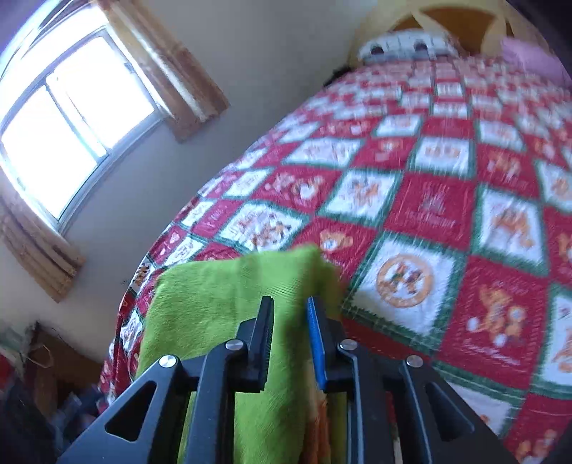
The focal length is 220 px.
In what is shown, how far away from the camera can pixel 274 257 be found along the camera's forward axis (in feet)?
0.69

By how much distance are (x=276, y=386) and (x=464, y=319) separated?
0.14m

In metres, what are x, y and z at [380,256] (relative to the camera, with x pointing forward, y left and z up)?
(0.189, -0.084, -0.009)

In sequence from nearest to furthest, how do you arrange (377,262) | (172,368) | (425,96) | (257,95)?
1. (172,368)
2. (377,262)
3. (425,96)
4. (257,95)

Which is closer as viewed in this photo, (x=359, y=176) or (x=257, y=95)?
(x=359, y=176)

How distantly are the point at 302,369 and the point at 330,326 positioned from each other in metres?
0.06

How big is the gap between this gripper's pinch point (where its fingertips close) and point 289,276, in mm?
53

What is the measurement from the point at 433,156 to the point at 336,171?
0.475 feet

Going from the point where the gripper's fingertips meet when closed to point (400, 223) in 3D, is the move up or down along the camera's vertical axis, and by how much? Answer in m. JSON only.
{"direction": "up", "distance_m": 0.060}

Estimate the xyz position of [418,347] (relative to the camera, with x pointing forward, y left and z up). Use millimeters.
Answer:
(125, -93, -72)

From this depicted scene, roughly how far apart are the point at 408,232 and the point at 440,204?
0.05 metres

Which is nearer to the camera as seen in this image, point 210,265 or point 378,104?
point 210,265

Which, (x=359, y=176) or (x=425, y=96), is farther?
(x=425, y=96)

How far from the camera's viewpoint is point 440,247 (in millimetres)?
160

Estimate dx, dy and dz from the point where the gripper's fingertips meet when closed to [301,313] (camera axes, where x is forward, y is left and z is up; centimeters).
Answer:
(2.2, -0.8, -1.1)

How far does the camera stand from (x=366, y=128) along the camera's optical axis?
13.79 inches

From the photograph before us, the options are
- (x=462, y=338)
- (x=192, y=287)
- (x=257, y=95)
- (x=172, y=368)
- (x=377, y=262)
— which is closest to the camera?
(x=172, y=368)

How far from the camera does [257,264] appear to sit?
21.9 centimetres

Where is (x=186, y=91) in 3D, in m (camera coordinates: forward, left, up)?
(0.857, 0.535, 0.816)

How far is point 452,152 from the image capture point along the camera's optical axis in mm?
205

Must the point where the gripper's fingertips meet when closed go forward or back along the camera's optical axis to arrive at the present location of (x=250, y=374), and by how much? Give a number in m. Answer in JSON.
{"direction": "back", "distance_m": 0.060}

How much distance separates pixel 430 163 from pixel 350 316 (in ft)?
0.68

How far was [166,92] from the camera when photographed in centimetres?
84.5

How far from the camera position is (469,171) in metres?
0.18

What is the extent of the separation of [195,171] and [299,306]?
1261 mm

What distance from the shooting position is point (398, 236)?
0.628ft

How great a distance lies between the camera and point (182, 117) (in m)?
0.96
